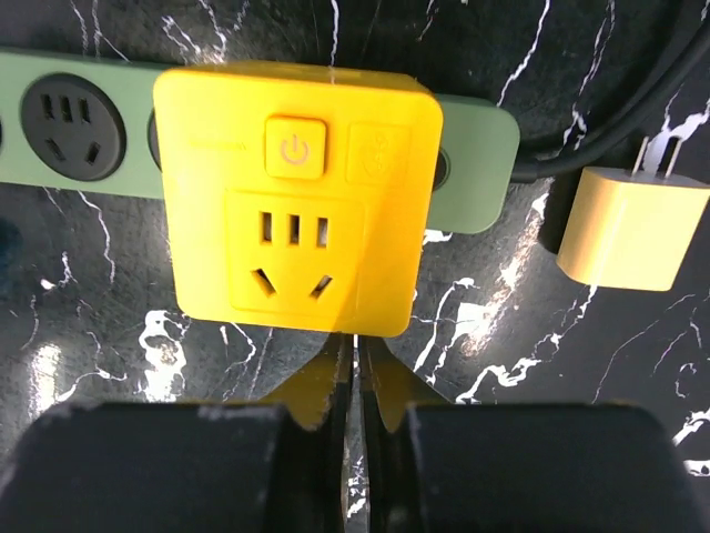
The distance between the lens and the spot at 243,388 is 239 mm.
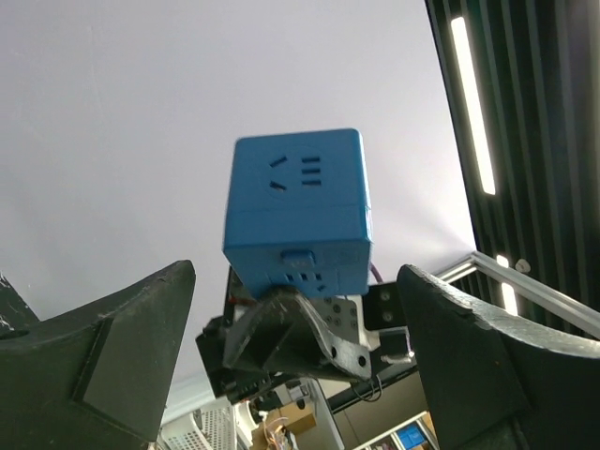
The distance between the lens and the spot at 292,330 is 206 mm.
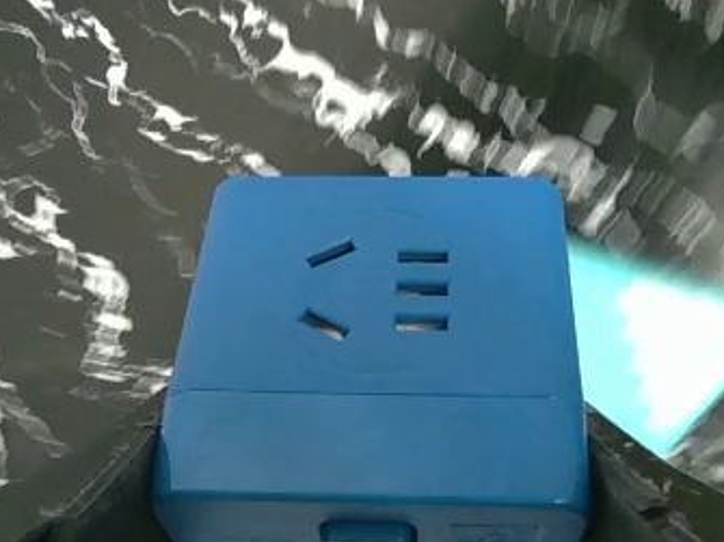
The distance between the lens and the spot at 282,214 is 140 mm.
